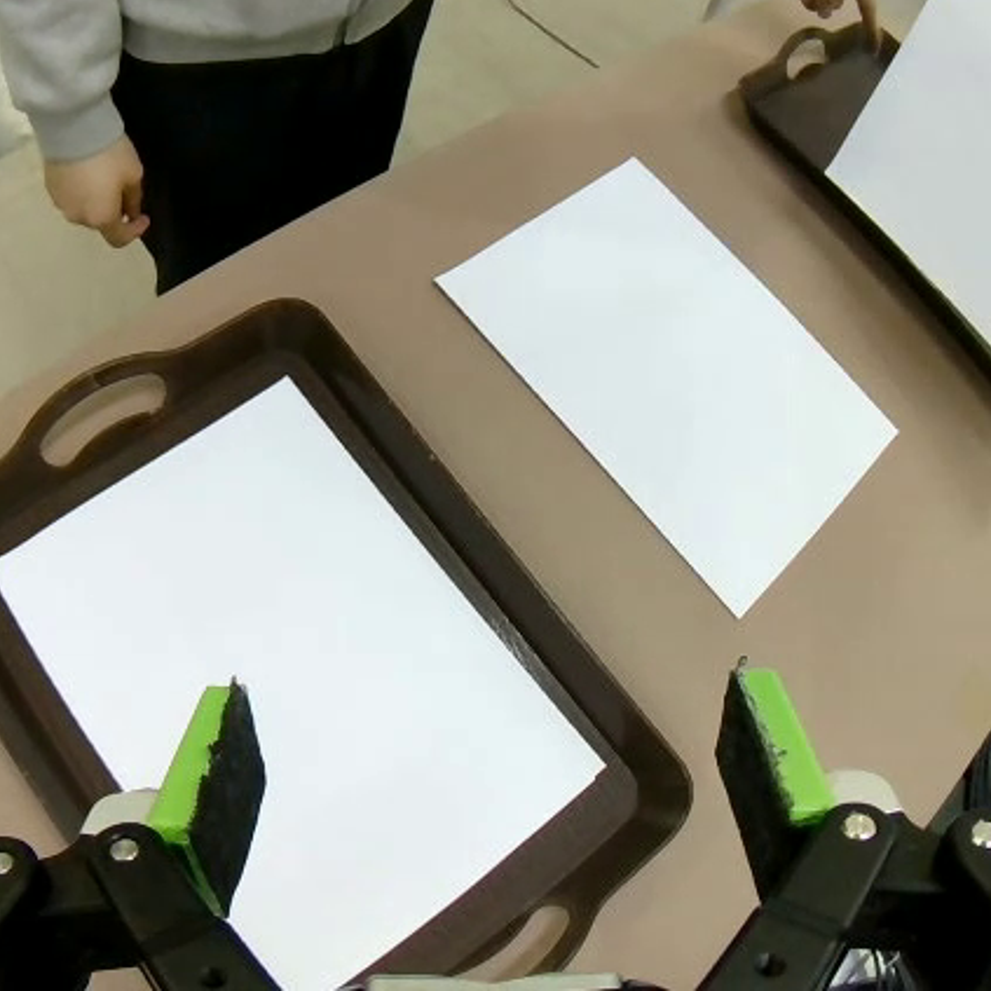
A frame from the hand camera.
What is the true length of the sheet at (685, 376), not its size in pixels?
A ruler laid along the sheet at (685, 376) would read about 0.29 metres.

Depth of the sheet at (685, 376) from the viewer?
Judging by eye, the sheet at (685, 376) is 0.57 metres from the camera.

